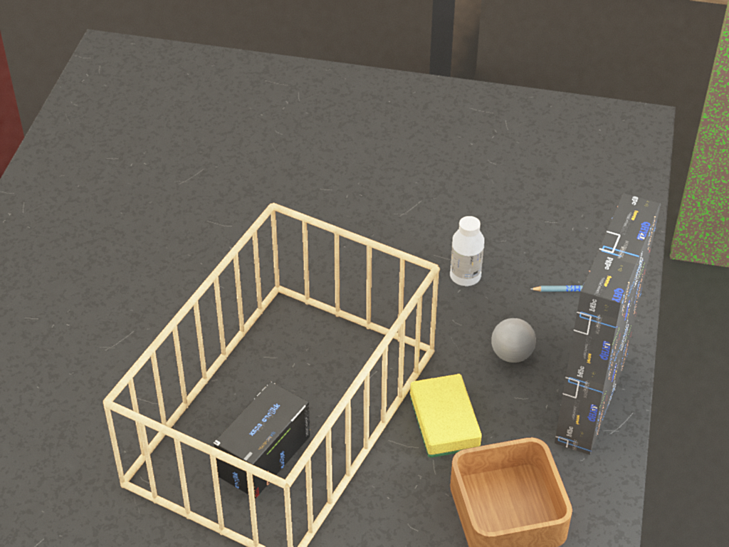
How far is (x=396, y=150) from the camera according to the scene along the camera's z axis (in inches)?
90.84

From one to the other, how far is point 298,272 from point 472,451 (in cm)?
45.1

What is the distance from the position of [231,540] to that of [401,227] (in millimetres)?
623

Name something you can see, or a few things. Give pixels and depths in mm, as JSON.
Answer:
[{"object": "ball", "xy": [513, 340], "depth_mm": 1943}, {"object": "box", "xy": [606, 322], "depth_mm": 1686}]

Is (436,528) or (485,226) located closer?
(436,528)

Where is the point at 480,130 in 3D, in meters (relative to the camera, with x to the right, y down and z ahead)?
(0.198, -0.243, 2.344)

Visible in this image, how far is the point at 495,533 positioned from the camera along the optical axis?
172.4 cm

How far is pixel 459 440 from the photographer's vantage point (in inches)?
73.02

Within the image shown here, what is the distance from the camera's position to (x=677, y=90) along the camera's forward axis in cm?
385.7

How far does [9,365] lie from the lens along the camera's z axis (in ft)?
6.50

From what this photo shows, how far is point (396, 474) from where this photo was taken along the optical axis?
1851 millimetres

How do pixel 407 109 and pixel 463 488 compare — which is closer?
pixel 463 488

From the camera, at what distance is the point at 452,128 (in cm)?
234.8

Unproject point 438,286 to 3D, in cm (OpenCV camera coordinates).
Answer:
(11.3, 2.0, 209.1)

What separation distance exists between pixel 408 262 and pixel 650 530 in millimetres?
1051

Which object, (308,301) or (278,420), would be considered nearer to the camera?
(278,420)

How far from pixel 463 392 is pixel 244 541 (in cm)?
37.1

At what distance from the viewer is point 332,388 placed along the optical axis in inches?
76.88
